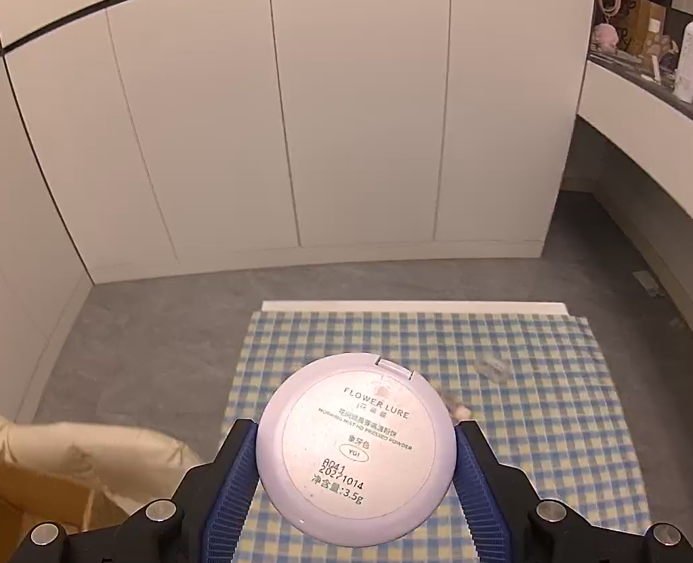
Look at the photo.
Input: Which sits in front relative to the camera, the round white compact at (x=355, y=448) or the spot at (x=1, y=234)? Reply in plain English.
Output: The nearer to the camera, of the round white compact at (x=355, y=448) and the spot at (x=1, y=234), is the round white compact at (x=355, y=448).
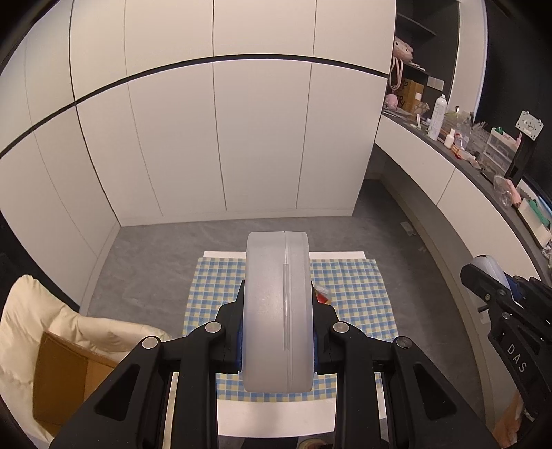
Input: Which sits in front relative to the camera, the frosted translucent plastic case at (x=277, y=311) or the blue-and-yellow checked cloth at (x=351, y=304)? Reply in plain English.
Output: The nearer to the camera, of the frosted translucent plastic case at (x=277, y=311) and the blue-and-yellow checked cloth at (x=351, y=304), is the frosted translucent plastic case.
